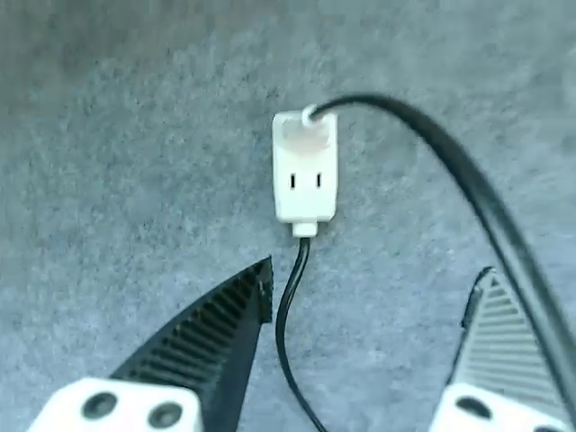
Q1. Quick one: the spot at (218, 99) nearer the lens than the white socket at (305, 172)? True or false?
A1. False

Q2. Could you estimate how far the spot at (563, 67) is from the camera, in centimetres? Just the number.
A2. 17.2

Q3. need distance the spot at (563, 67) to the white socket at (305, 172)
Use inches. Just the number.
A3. 4.7

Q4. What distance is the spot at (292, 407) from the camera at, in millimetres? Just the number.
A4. 213

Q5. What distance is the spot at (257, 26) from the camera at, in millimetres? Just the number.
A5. 201

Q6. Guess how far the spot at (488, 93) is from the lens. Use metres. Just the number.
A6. 0.180

